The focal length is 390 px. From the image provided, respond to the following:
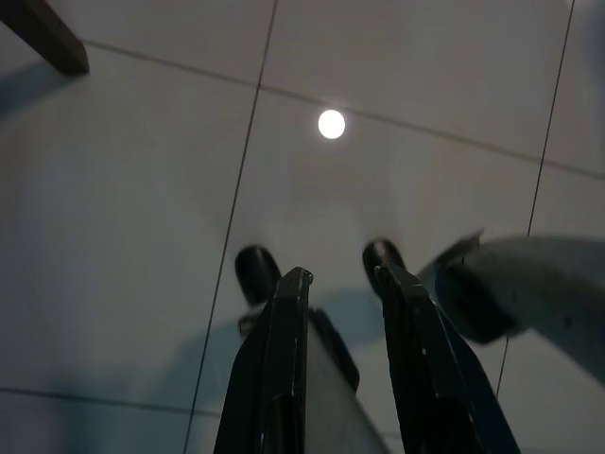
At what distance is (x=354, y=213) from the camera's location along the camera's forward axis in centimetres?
66.6

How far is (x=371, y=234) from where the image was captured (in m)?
0.670

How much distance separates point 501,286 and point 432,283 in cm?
10.2

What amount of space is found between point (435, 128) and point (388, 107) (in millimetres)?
100

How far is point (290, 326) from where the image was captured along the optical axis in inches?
3.19

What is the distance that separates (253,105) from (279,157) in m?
0.097

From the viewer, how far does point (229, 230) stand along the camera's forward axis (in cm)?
63.2

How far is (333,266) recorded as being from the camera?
0.657 meters

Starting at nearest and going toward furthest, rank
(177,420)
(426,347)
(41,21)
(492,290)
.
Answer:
(426,347) < (492,290) < (41,21) < (177,420)

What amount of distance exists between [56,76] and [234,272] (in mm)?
414

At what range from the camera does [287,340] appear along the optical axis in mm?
78

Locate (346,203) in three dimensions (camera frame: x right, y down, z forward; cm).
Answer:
(6.9, -3.7, 66.5)

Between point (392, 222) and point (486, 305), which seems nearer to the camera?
point (486, 305)

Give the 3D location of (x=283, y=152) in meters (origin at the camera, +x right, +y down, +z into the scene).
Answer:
(-0.038, -0.122, 0.648)

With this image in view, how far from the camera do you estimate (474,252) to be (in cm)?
34.9

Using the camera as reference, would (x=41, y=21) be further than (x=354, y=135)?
No

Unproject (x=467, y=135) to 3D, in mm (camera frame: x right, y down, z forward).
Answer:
(305, -169, 727)

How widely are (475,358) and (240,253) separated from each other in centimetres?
57.6

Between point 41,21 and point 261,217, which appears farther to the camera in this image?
point 261,217

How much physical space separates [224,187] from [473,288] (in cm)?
42.4

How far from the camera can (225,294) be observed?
63.2 centimetres

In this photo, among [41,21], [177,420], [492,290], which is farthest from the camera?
[177,420]

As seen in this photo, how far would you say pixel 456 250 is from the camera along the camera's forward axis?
396 mm
